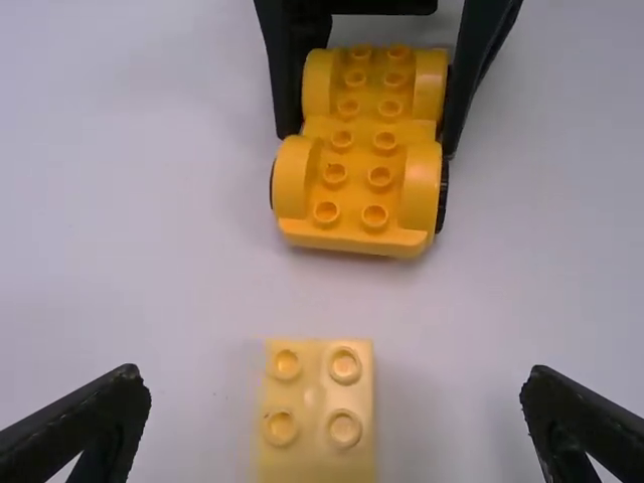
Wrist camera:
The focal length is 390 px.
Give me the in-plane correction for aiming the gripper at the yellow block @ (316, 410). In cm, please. left: 0.4 and down: 1.3
